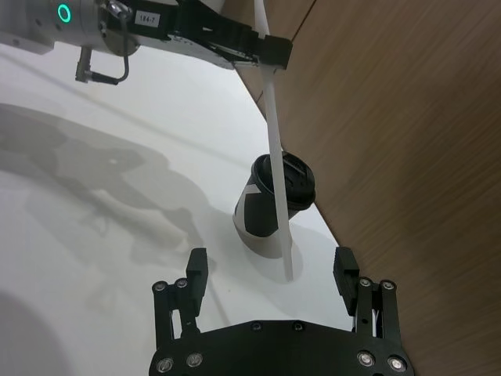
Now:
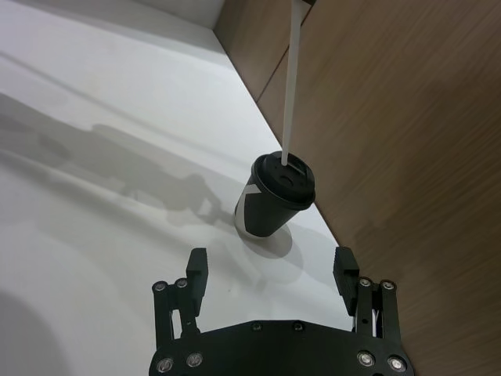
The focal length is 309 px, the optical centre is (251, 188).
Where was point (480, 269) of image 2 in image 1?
[480, 269]
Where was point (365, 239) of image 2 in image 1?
[366, 239]
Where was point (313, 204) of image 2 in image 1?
[313, 204]
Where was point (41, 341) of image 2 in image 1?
[41, 341]
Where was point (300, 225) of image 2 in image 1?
[300, 225]
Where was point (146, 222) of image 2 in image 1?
[146, 223]
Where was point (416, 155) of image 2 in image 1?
[415, 154]
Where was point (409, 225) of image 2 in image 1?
[409, 224]
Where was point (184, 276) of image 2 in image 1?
[184, 276]
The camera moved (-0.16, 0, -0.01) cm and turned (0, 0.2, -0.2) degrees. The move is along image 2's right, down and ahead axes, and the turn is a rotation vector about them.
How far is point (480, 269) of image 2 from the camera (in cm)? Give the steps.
Match in image 1: (480, 269)
Lens distortion: small
With the camera's turn undone = (480, 269) rotated by (0, -0.2, 0.2) degrees = (478, 270)
Disparity in x = 478 - 480 = -2 px, too small to triangulate
Estimated depth ≈ 34.5 cm
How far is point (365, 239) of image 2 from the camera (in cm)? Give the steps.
Match in image 1: (366, 239)
Lens distortion: small
With the camera's turn undone = (366, 239) rotated by (0, -0.2, 0.2) degrees = (365, 239)
Disparity in x = 365 - 365 = 0 px, too small to triangulate
Estimated depth ≈ 46.9 cm
